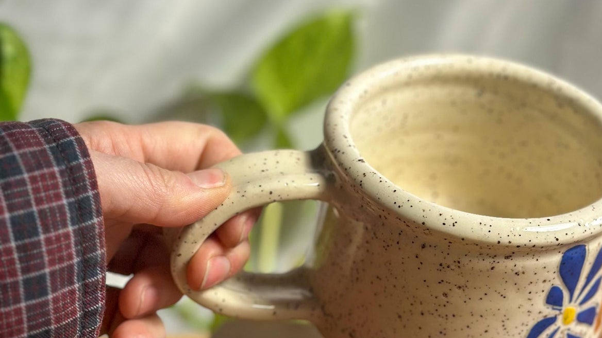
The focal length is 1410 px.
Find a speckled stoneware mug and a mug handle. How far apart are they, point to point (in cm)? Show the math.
Speckled stoneware mug: at (446, 226), depth ≈ 37.3 cm
Mug handle: at (248, 195), depth ≈ 39.5 cm
Offset in the image plane ≈ 5.5 cm
Depth offset = 39.5 − 37.3 = 2.2 cm
Straight-line distance = √(offset in the image plane² + depth offset²) = √(5.5² + 2.2²) = 5.9 cm
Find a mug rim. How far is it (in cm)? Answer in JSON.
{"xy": [467, 220], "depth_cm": 37.3}
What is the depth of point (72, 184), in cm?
36.6
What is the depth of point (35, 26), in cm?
57.4
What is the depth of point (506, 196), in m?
0.471
